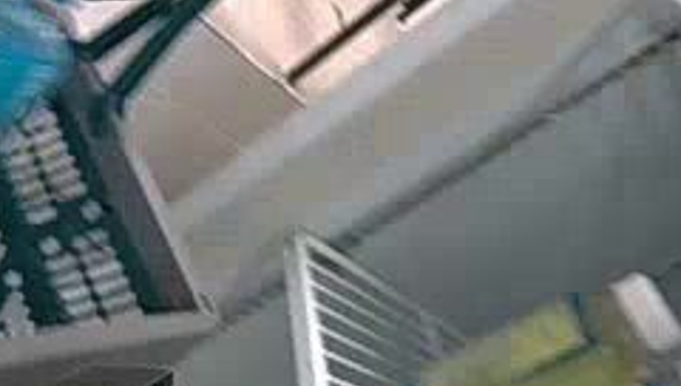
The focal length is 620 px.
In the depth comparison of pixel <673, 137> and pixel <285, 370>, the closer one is pixel <673, 137>.
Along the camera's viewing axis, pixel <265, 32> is 55.0 inches out.
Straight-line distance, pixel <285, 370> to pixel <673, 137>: 15.4 inches.
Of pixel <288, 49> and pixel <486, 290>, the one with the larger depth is pixel <288, 49>.
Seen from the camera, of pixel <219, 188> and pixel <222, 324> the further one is pixel <222, 324>.
